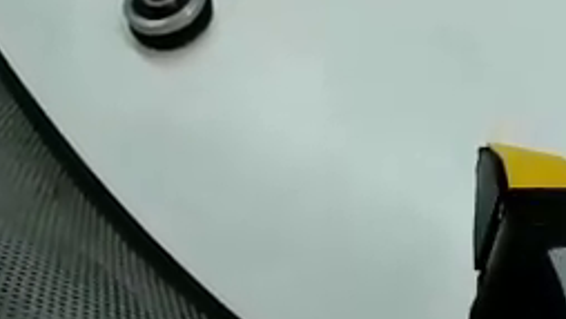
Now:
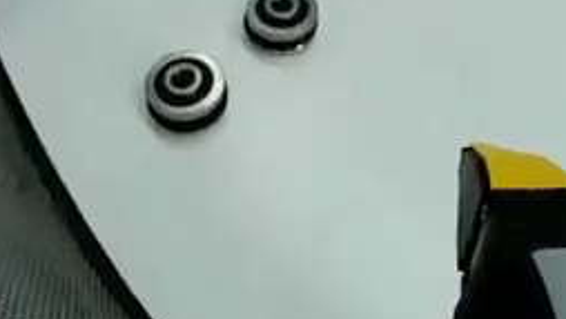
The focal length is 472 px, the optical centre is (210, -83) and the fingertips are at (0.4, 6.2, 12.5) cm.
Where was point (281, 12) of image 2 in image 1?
out of view
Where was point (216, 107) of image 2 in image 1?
[199, 15]
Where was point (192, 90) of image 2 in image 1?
[171, 0]
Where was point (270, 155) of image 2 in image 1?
[259, 60]
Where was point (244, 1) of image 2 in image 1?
out of view
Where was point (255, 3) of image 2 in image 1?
out of view
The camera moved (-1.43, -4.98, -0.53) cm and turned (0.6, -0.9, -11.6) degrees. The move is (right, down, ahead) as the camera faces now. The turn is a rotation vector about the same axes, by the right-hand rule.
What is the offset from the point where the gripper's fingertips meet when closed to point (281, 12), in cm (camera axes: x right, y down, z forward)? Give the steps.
Match in image 1: out of view, so can't triangulate
Depth ≈ 26.1 cm
Right of the camera ≈ 4.0 cm
Down from the camera ≈ 5.4 cm
From the fingertips = (right, down, depth) - fingertips = (4.0, 5.4, 26.1) - (0.4, 6.2, 12.5) = (3.6, -0.8, 13.6) cm
If I closed now, would that point be between the fingertips? no
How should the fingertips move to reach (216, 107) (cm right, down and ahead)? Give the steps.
Match in image 1: (199, 15)
Lens distortion: too large to triangulate
Depth ≈ 22.5 cm
Right of the camera ≈ 0.3 cm
Down from the camera ≈ 9.6 cm
From the fingertips = (right, down, depth) - fingertips = (0.3, 9.6, 22.5) - (0.4, 6.2, 12.5) = (-0.1, 3.4, 10.0) cm
If I closed now, would that point be between the fingertips? no
